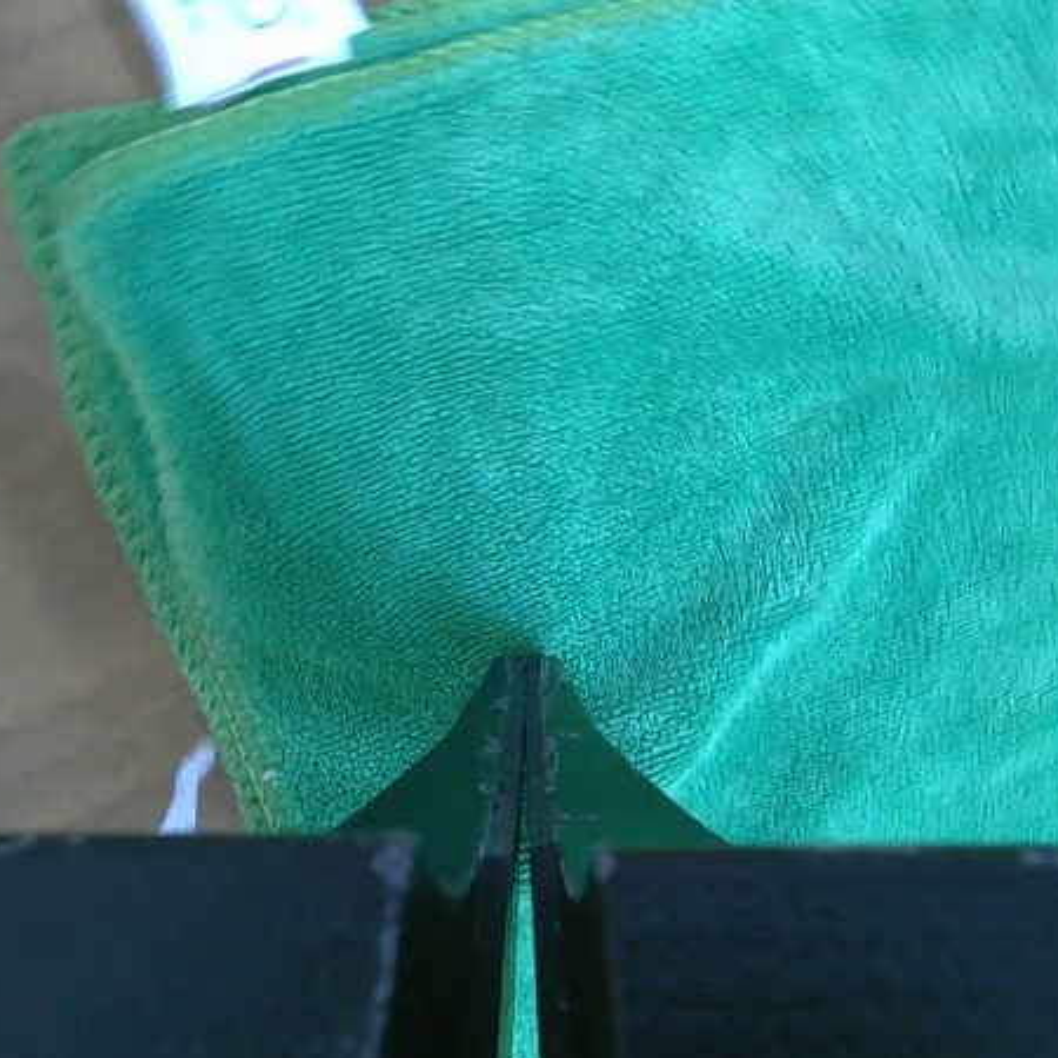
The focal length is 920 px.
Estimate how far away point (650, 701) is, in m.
0.156
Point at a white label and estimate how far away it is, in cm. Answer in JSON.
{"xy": [222, 48], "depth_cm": 11.8}
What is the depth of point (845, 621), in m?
0.165
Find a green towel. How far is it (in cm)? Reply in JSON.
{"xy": [795, 363], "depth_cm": 15.0}
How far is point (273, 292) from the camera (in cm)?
12.7
